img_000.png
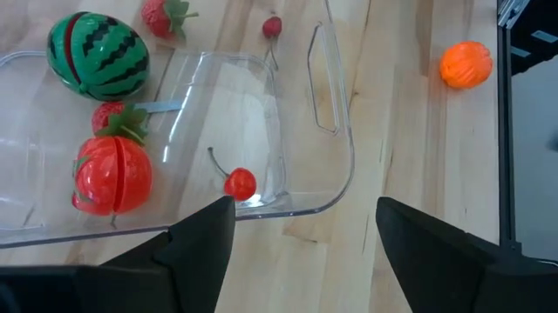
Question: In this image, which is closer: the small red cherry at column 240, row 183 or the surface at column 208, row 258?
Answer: surface at column 208, row 258

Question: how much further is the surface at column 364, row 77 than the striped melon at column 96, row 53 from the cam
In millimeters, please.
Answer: 117

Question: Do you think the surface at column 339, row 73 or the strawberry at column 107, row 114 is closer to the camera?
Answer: strawberry at column 107, row 114

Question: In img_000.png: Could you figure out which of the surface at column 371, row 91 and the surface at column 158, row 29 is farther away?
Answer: surface at column 371, row 91

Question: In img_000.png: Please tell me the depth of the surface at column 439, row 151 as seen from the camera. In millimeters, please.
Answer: 299

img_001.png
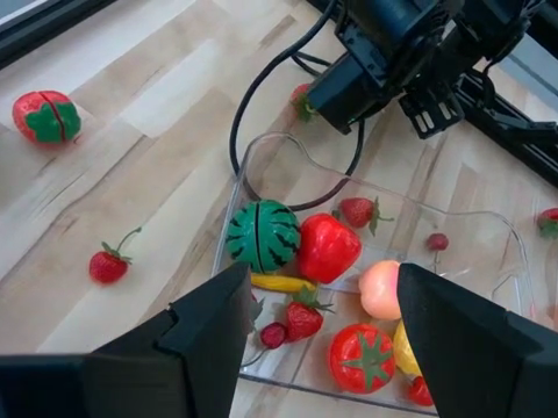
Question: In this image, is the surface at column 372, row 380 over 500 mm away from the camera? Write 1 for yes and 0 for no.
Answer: 0

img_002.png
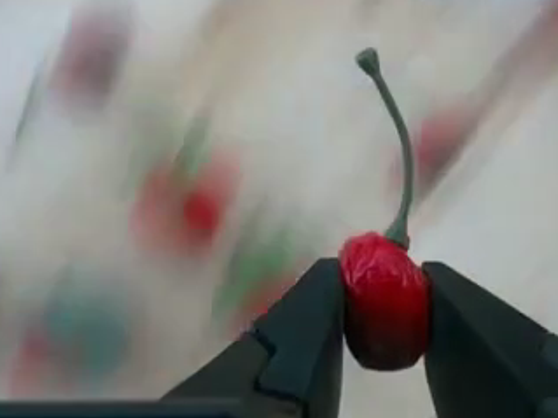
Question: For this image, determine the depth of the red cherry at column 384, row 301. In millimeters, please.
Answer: 93

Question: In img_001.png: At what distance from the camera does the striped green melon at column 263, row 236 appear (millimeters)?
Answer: 289

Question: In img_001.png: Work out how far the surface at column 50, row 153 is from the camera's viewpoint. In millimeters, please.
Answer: 321

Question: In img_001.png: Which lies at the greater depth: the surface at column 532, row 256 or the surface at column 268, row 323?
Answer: surface at column 532, row 256

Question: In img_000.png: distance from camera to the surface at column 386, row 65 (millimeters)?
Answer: 310

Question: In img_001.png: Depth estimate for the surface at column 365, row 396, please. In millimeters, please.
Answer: 325

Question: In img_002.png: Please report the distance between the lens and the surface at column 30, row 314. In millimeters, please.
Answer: 212

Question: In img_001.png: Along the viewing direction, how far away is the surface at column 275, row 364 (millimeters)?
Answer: 311

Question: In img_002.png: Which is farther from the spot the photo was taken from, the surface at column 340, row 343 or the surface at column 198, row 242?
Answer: surface at column 198, row 242

